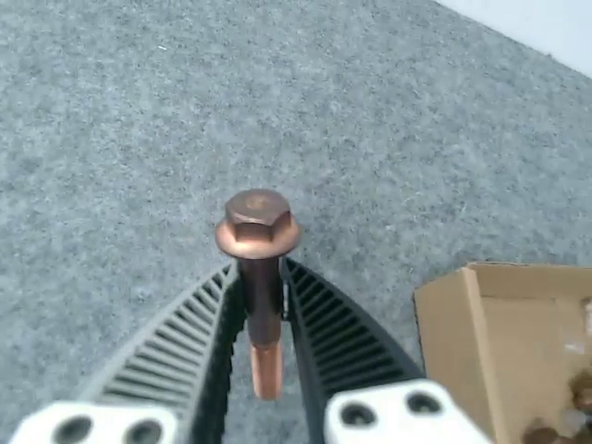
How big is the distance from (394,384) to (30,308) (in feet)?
0.572

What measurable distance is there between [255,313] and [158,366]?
41 millimetres

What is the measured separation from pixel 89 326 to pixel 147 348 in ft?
0.395

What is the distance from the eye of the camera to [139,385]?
8.4 cm

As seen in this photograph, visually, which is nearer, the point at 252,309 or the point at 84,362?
the point at 252,309

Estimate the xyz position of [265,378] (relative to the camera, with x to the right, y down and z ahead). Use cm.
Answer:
(-0.8, 5.7, 15.0)

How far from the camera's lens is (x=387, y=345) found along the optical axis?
0.090 metres

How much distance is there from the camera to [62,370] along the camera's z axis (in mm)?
185

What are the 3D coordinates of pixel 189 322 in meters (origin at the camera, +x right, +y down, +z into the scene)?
(-0.023, 0.024, 0.100)

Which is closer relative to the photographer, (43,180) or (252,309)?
(252,309)

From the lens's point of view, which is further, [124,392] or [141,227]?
[141,227]

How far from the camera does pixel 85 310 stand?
0.195 m

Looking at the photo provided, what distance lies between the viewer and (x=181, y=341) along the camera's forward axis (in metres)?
0.093

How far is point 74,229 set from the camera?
203 millimetres

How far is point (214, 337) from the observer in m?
0.096

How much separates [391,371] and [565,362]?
0.240 metres

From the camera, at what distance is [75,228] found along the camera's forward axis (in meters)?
0.204
